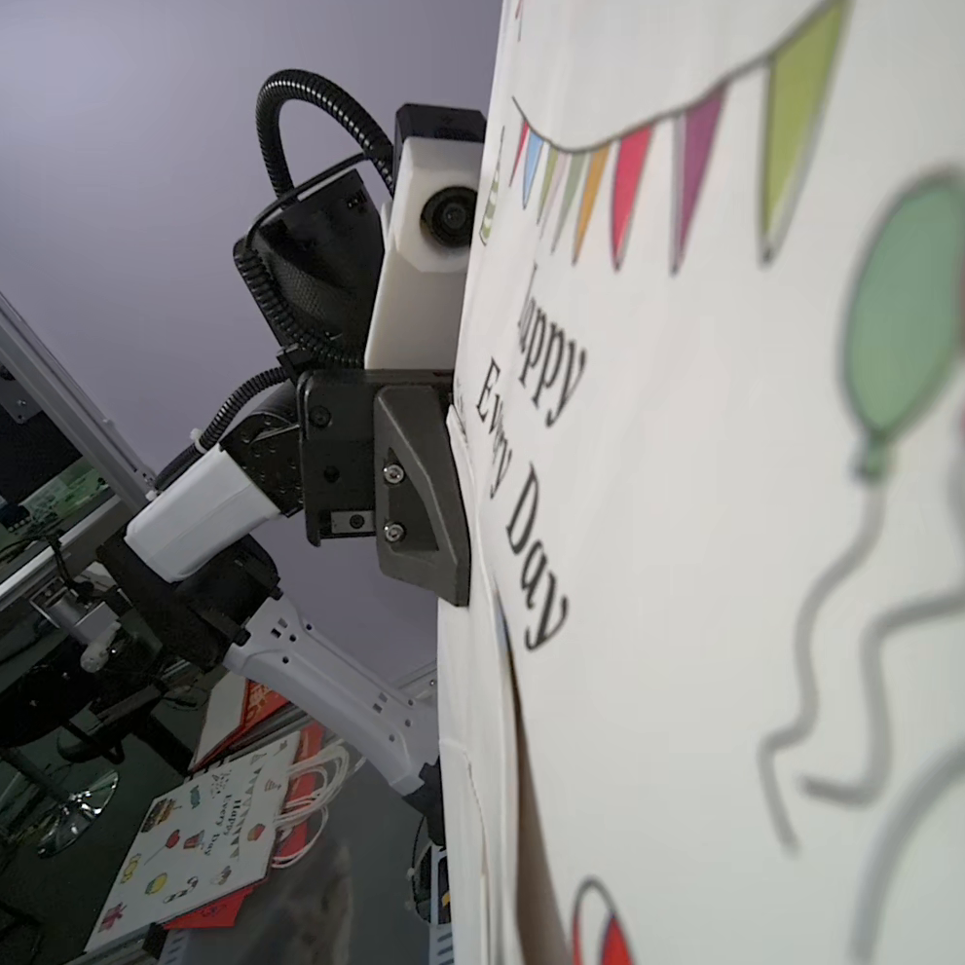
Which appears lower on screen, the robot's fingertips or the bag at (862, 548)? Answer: In the picture, the robot's fingertips appear lower than the bag at (862, 548).
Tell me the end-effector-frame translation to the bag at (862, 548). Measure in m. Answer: Head 0.024 m right, 0.067 m up and 0.026 m back.
